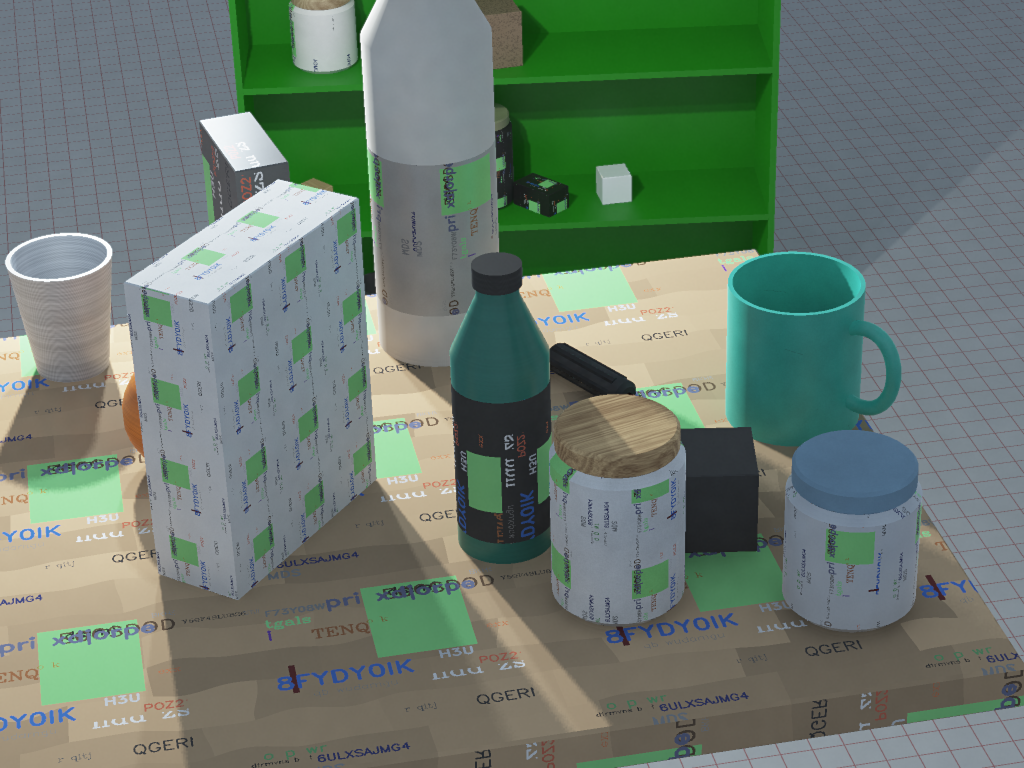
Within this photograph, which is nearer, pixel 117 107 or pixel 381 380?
pixel 381 380

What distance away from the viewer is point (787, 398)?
159.4 cm

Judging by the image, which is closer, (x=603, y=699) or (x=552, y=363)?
(x=603, y=699)

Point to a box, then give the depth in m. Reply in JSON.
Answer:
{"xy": [253, 384], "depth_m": 1.434}

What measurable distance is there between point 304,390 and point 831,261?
378 millimetres

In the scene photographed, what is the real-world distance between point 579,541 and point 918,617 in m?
0.21

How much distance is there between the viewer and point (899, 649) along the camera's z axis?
141.6 centimetres

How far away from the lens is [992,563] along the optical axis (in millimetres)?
3050

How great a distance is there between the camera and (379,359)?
172.9 cm

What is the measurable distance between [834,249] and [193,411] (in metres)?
2.49

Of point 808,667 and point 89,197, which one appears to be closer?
point 808,667

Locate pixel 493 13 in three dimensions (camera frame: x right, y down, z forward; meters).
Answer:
(-0.025, -0.495, 3.276)

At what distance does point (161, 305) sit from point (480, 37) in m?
0.34

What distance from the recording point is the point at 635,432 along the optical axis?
140.4 centimetres

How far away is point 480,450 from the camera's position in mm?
1465

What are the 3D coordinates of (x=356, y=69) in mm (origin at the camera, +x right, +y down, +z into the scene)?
(-211, -427, 3325)

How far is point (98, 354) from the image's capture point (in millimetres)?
1711

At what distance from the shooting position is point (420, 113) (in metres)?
1.62
